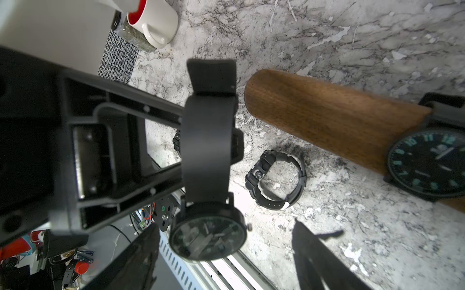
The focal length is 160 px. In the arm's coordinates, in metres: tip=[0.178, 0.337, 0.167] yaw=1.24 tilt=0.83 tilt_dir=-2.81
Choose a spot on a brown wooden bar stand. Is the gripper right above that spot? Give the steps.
Brown wooden bar stand: pixel (327, 117)
Where the gripper would land: (227, 233)
Gap right in the picture ≈ 0.053 m
Gap up in the picture ≈ 0.074 m
Picture right, in the arm's axes = (cos(yaw), sin(yaw)) = (cos(1.24), sin(1.24)) = (0.325, 0.946)
Picture up, in the arm's axes = (-sin(yaw), cos(yaw)) = (-0.946, 0.325)
Move = gap right × picture right + gap up × picture up = 0.053 × (0.325, 0.946) + 0.074 × (-0.946, 0.325) = (-0.053, 0.074) m
Goal = tip + move = (0.178, 0.337) + (-0.053, 0.074) = (0.125, 0.411) m
Distance to move = √((-0.053)² + 0.074²) = 0.091 m
Lined up (within 0.02 m)? 0.091 ≥ 0.02, so no
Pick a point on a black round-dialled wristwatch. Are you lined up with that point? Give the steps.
Black round-dialled wristwatch: pixel (208, 241)
Where the gripper would land: (227, 233)
Gap right in the picture ≈ -0.003 m
Gap up in the picture ≈ 0.000 m
Picture right, in the arm's axes = (cos(yaw), sin(yaw)) = (cos(1.24), sin(1.24)) = (0.325, 0.946)
Picture up, in the arm's axes = (-sin(yaw), cos(yaw)) = (-0.946, 0.325)
Move = gap right × picture right + gap up × picture up = -0.003 × (0.325, 0.946) + 0.000 × (-0.946, 0.325) = (-0.001, -0.003) m
Goal = tip + move = (0.178, 0.337) + (-0.001, -0.003) = (0.177, 0.334) m
Distance to move = √((-0.001)² + (-0.003)²) = 0.003 m
Lined up (within 0.02 m)? 0.003 < 0.02, so yes
